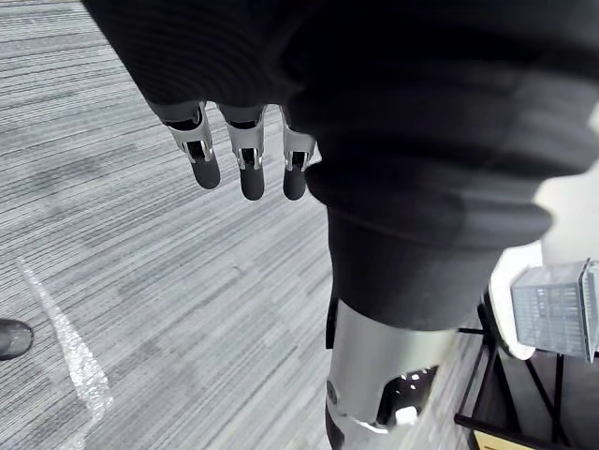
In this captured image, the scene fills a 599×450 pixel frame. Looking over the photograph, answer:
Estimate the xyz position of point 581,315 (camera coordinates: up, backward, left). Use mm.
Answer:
(-261, -911, -886)

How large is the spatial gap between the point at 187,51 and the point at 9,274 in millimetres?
610

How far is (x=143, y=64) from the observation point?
2.80 inches

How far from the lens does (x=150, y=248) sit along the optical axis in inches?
23.15

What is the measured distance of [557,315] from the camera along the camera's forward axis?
970mm

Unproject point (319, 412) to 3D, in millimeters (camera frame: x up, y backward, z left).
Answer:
(-526, -839, -36)

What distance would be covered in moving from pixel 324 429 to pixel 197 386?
447mm

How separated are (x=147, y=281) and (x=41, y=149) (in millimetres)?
295

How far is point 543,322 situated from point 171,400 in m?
1.193

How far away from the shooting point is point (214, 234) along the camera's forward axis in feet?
2.220

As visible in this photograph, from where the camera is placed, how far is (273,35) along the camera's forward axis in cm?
5.5

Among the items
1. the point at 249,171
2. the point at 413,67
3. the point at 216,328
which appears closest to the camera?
the point at 413,67

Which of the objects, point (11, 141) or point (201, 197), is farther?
point (201, 197)

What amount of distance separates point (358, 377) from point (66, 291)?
61.4 cm

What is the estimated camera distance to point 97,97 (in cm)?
55.4

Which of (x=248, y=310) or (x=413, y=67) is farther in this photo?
(x=248, y=310)

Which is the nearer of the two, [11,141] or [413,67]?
[413,67]

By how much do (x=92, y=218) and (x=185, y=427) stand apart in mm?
465

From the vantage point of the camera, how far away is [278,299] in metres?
0.776

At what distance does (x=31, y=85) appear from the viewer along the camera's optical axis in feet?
1.615

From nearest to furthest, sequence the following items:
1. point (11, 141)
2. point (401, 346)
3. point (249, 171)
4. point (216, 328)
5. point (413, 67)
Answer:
point (413, 67)
point (401, 346)
point (249, 171)
point (11, 141)
point (216, 328)

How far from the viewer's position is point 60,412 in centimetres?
48.0

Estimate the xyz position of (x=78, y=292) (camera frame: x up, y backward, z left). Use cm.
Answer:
(-10.5, -51.0, 41.2)
